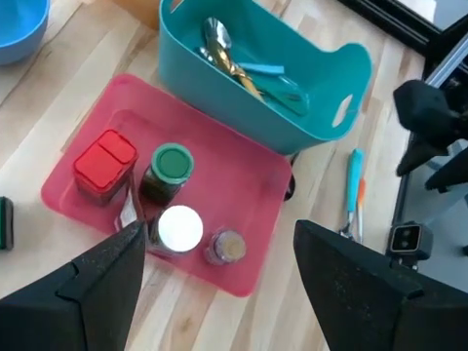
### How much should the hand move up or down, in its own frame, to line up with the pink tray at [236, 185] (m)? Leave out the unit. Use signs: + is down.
+0.109

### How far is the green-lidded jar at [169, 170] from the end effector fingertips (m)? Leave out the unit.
0.213

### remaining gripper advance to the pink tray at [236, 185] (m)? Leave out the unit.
0.327

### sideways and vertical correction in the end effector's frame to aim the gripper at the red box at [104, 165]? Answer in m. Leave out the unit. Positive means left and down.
[+0.102, +0.044]

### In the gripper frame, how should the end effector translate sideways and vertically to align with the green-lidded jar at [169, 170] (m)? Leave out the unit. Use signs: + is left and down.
[+0.035, +0.045]

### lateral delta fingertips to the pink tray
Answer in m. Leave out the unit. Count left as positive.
-0.051

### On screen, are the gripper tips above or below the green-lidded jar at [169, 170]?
below

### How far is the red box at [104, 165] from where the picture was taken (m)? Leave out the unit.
0.328

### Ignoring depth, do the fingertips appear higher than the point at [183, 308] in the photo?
yes

